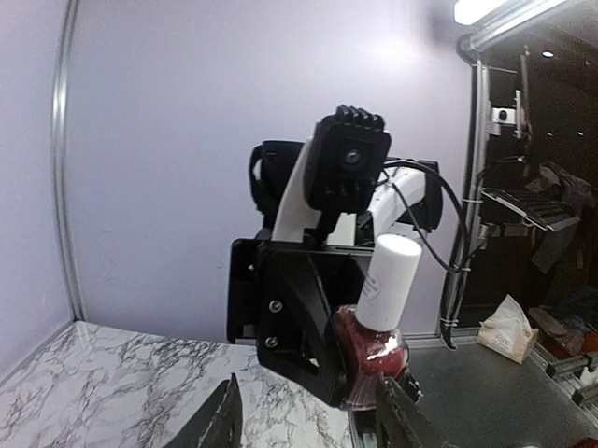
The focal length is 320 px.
- pre-approach fingertip alignment for the white cap: 1.1 inches to the right / 1.6 inches up
- TCP delta to the bottle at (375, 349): 0.9 inches to the right / 0.3 inches up / 0.5 inches forward
- axial distance tip to the white cap: 0.8 inches
